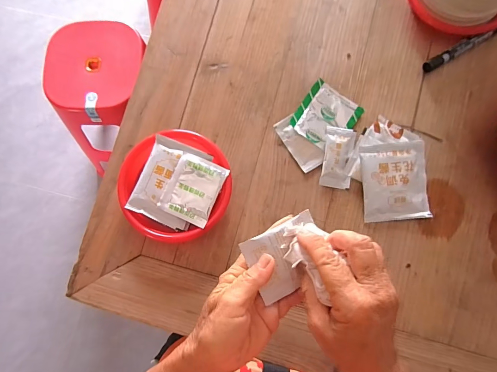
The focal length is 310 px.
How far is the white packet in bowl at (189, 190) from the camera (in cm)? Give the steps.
Endpoints: (207, 161), (179, 219)
Physical span: about 8.1 cm
Span in the image = sqrt((207 - 179)^2 + (219 - 161)^2) = 64 px
Distance from the camera = focal length * physical span / span in the image = 310 * 8.1 / 64 = 39.2 cm
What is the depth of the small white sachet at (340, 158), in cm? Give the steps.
Endpoints: (344, 128), (336, 189)
Physical span: about 7.8 cm
Span in the image = sqrt((344 - 336)^2 + (189 - 128)^2) = 62 px
Distance from the camera = focal length * physical span / span in the image = 310 * 7.8 / 62 = 39.0 cm
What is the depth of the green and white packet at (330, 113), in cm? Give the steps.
Endpoints: (306, 95), (353, 128)
Physical span: about 7.6 cm
Span in the image = sqrt((353 - 306)^2 + (128 - 95)^2) = 57 px
Distance from the camera = focal length * physical span / span in the image = 310 * 7.6 / 57 = 41.3 cm
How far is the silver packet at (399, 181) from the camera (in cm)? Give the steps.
Endpoints: (391, 142), (400, 221)
Physical span: about 9.8 cm
Span in the image = sqrt((400 - 391)^2 + (221 - 142)^2) = 80 px
Distance from the camera = focal length * physical span / span in the image = 310 * 9.8 / 80 = 38.0 cm
